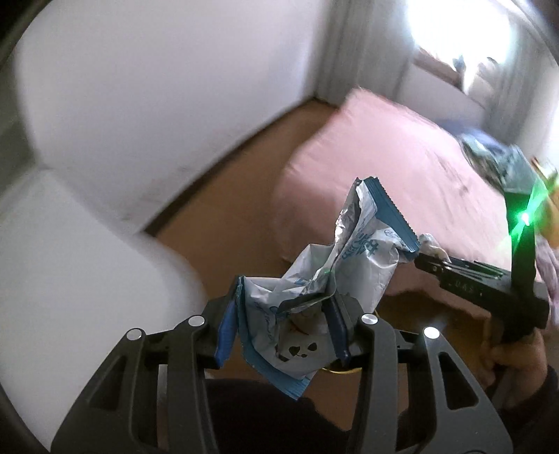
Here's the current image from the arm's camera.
By my estimate, point <363, 284> is 0.115 m from the camera.
Measured from the camera, point <119, 282> is 0.119 m away.
In camera coordinates, point <428, 113> has a depth of 1.838 m.
Point <373, 133> has a depth from the camera of 0.956 m.
As the crow flies, point <307, 367> to point <258, 360> is 0.028 m.
